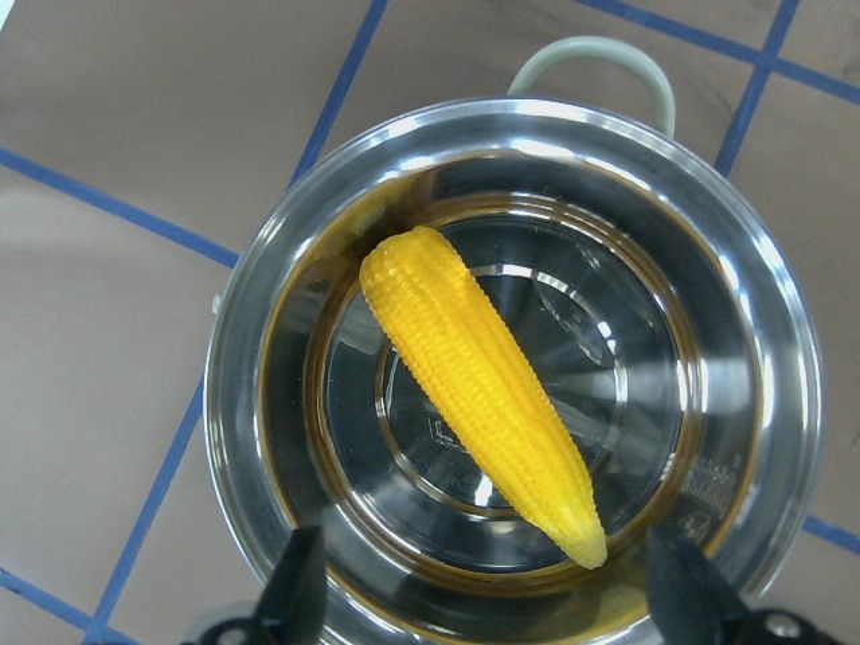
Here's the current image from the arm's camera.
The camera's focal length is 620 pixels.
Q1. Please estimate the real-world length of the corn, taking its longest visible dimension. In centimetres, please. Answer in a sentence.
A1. The longest visible dimension of the corn is 17.9 centimetres.

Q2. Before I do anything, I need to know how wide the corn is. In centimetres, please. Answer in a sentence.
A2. To grasp the corn, the gripper must open about 4.4 centimetres.

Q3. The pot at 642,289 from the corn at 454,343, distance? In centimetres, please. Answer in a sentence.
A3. In the real scene, the pot at 642,289 and the corn at 454,343 are separated by 9.9 centimetres, point to point.

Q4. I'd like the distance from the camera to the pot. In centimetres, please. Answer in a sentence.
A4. The camera sees the pot at a depth of 30.5 centimetres.

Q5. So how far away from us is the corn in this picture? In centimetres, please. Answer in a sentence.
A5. The range from the camera to the corn is 28.3 centimetres.

